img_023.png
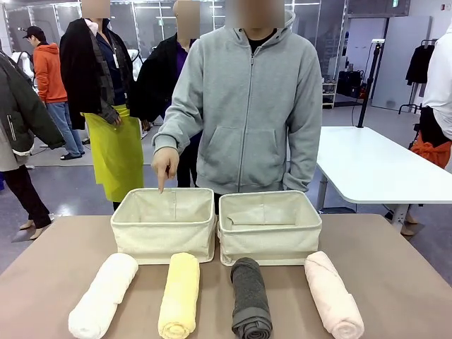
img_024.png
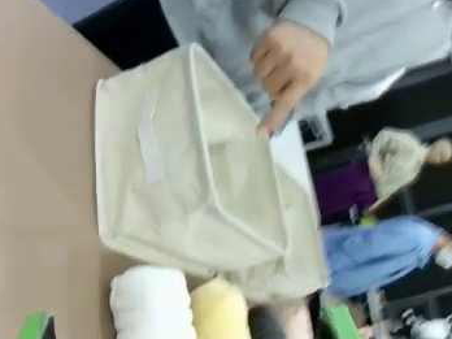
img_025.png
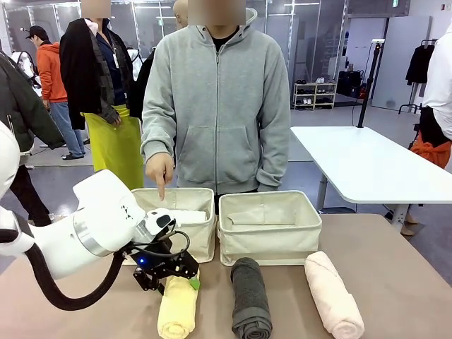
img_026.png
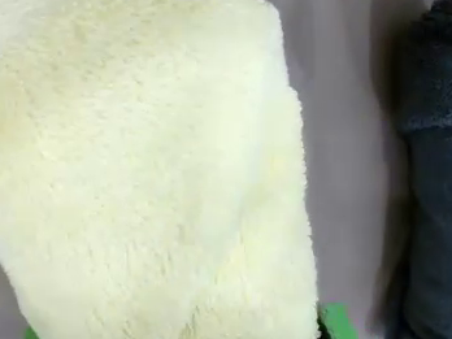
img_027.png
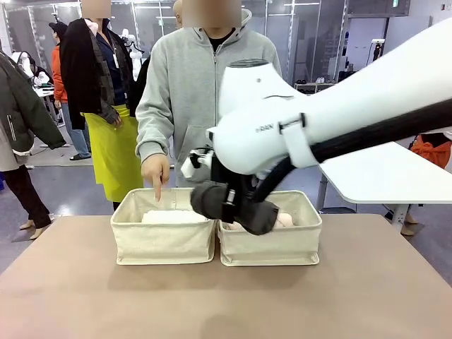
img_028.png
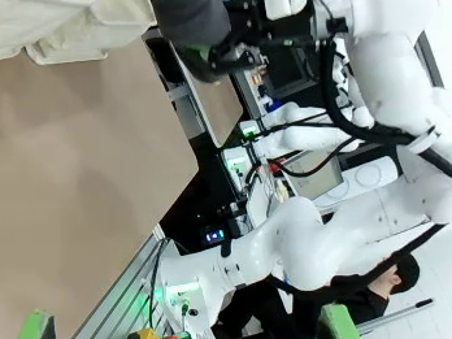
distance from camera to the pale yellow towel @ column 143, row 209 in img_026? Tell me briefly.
It's about 8.4 centimeters away.
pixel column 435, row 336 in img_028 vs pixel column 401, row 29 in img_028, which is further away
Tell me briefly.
I think pixel column 435, row 336 in img_028.
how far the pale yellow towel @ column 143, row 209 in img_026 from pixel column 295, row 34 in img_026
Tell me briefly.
About 12.0 centimeters.
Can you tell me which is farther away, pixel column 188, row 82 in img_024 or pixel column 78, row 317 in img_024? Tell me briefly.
The farther one is pixel column 188, row 82 in img_024.
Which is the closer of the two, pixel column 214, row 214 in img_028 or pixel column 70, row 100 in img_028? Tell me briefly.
Pixel column 70, row 100 in img_028 is in front.
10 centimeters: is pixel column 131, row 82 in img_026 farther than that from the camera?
nope
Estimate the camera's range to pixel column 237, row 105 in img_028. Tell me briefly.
Approximately 290.7 centimeters.
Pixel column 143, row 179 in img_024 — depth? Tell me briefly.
Roughly 48.5 centimeters.
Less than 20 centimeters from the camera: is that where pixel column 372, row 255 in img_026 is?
nope
